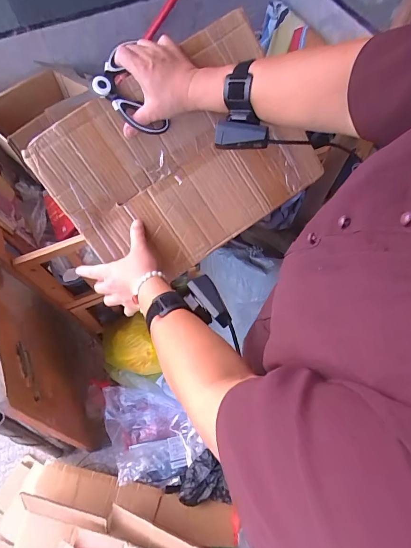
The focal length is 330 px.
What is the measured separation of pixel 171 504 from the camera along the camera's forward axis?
1.072 meters

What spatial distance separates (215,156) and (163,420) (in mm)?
974

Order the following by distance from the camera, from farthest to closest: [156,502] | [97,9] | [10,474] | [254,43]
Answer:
[10,474] > [156,502] > [97,9] > [254,43]

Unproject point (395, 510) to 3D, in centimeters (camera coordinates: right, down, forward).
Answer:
(7.4, 9.2, 12.6)

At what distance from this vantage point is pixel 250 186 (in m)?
0.547

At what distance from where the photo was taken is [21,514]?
1092 millimetres

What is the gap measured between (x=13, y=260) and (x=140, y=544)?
91.7 cm

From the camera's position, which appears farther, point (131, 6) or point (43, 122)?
point (131, 6)

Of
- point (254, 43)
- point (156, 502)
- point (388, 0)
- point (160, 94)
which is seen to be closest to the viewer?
point (160, 94)

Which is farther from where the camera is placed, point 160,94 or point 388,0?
point 388,0

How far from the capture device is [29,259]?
779 millimetres

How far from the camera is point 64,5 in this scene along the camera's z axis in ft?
3.146

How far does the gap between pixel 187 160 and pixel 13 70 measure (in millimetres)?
946

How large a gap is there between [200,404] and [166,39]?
1.644 feet

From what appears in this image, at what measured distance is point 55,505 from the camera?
1.001 meters

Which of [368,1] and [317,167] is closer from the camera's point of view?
[317,167]

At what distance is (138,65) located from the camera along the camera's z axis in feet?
1.467

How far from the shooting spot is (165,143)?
0.515 meters

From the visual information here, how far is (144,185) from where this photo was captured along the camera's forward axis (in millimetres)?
522

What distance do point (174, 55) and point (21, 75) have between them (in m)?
0.936

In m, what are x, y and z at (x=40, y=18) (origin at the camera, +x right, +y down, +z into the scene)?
(-0.476, -0.738, 0.945)

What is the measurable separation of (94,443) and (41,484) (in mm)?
222

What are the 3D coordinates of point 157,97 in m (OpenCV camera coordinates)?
(-0.068, -0.248, 0.458)
